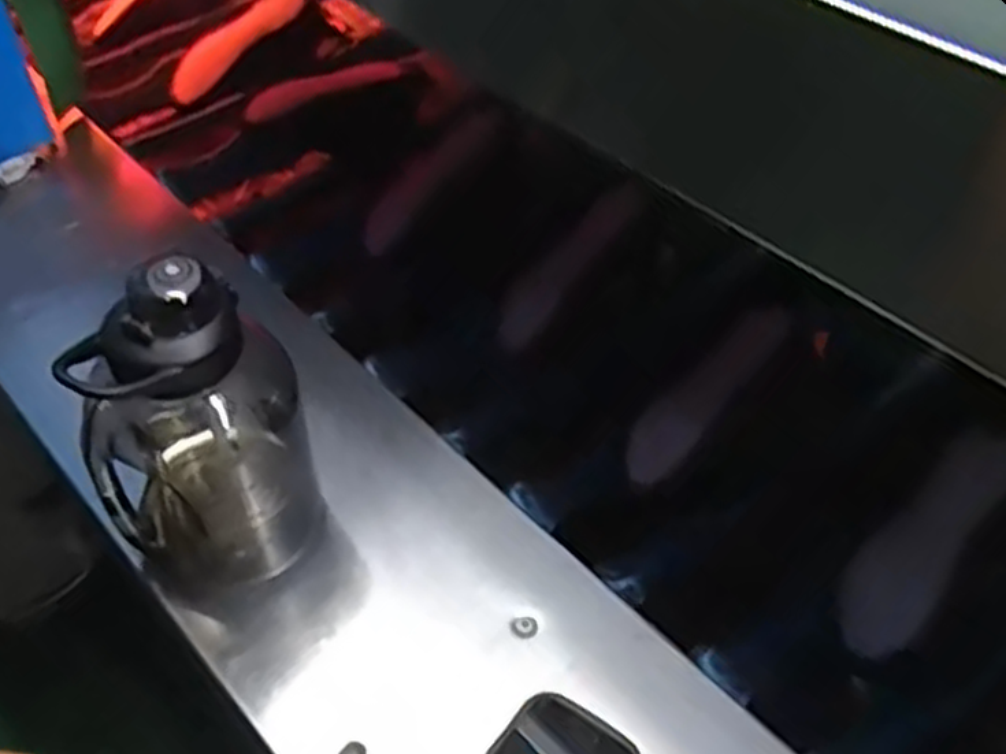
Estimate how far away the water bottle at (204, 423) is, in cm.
62.3
